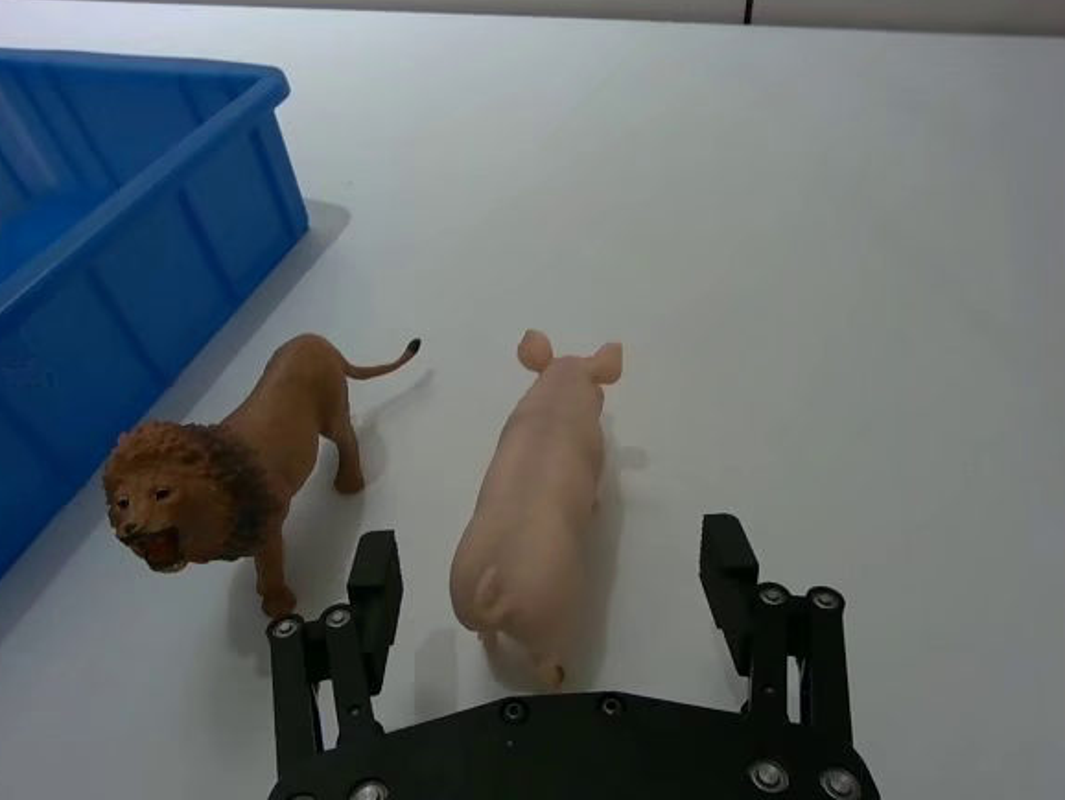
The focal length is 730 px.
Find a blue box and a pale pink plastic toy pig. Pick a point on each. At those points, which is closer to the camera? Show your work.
Blue box: at (124, 201), depth ≈ 23.5 cm
Pale pink plastic toy pig: at (518, 570), depth ≈ 16.3 cm
Compare the depths: 16.3 < 23.5
Answer: pale pink plastic toy pig
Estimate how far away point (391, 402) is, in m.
0.262
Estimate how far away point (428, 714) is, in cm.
18.7
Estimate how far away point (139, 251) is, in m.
0.244
